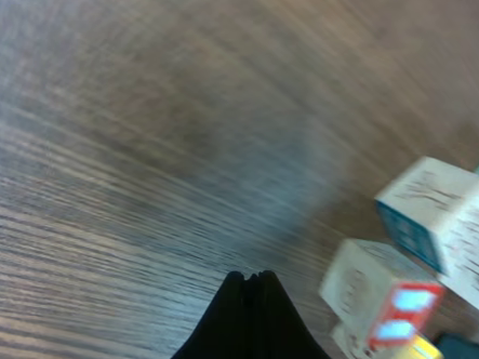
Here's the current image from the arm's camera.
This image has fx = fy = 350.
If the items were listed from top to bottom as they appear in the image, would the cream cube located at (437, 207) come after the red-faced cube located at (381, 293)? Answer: No
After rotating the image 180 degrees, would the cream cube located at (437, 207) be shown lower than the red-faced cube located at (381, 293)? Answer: Yes
